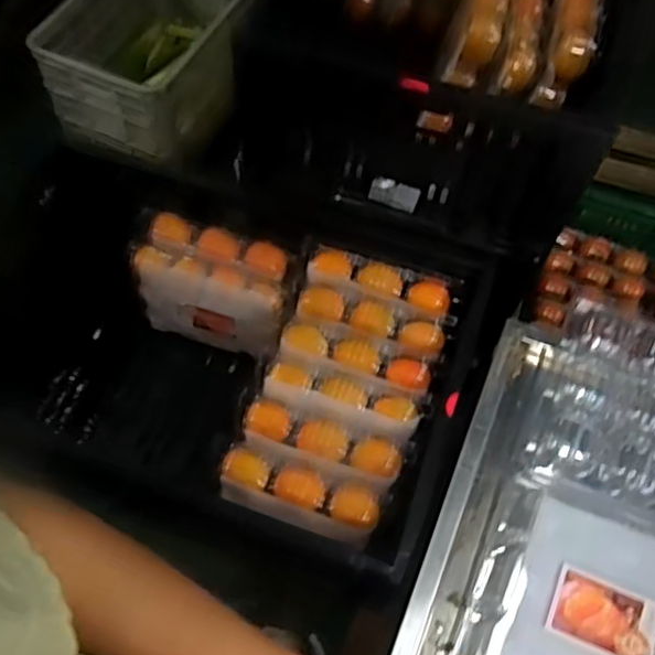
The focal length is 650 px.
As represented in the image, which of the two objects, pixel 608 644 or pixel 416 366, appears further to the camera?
pixel 416 366

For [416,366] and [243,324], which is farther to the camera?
[243,324]

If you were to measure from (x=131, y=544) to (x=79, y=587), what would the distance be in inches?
1.64

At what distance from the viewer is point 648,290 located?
1220mm

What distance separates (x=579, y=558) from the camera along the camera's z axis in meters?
0.590

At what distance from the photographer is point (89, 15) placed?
6.702 ft

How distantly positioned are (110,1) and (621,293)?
1.815 metres

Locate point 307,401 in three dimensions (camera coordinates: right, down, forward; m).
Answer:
(-0.025, 0.086, 0.723)

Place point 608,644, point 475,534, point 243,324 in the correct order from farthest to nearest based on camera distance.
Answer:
point 243,324 → point 475,534 → point 608,644

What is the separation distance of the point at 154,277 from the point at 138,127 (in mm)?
1187

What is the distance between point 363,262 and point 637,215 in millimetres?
698

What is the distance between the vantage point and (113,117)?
6.368 feet

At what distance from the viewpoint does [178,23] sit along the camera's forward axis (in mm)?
2248

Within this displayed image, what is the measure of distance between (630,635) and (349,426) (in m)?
0.325

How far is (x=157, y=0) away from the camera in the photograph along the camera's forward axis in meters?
2.300

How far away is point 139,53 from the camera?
7.389ft

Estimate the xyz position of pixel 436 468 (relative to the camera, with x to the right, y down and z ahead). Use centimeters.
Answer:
(11.1, 14.8, 67.3)

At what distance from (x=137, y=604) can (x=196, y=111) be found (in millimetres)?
1722

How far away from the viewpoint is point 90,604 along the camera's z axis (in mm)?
306

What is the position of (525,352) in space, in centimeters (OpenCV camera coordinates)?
(21.3, 3.1, 72.5)

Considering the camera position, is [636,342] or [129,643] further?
[636,342]

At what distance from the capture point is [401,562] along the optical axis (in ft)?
2.021

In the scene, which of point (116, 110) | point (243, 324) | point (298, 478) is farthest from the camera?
point (116, 110)
